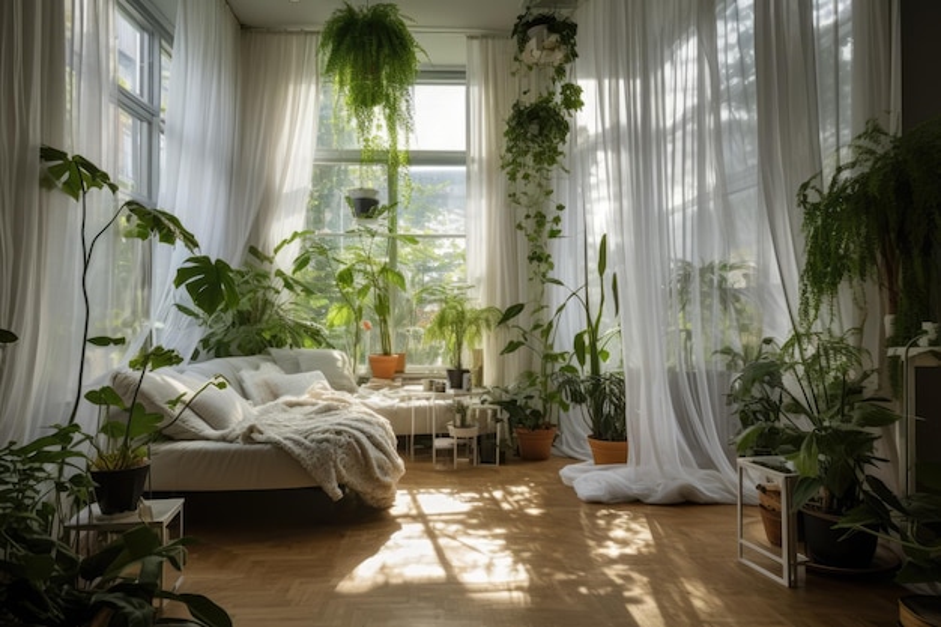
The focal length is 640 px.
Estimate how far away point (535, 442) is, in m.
4.95
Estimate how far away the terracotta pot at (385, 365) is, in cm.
565.2
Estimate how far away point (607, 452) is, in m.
4.34
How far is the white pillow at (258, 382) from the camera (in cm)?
443.4
